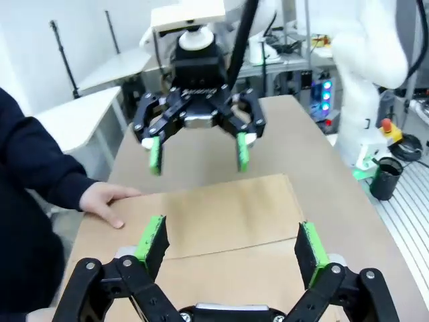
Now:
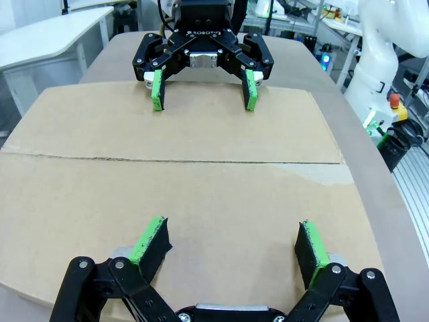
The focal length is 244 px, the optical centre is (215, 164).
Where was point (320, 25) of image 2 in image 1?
[313, 57]
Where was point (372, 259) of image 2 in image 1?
hidden
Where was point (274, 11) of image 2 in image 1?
[267, 55]
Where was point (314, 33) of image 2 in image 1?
[309, 66]
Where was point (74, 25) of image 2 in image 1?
[89, 111]
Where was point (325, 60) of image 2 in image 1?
[326, 86]
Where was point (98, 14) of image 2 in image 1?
[109, 97]
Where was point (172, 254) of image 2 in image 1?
hidden
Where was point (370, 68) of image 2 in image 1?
[353, 109]
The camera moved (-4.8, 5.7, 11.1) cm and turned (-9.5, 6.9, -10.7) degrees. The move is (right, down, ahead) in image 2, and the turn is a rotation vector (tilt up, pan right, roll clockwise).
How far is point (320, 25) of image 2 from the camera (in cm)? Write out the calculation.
In image 1: (313, 57)
Lens distortion: too large to triangulate
Depth ≈ 141.7 cm
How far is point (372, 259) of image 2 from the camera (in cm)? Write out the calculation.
In image 1: hidden, so can't triangulate
Depth ≈ 13.6 cm
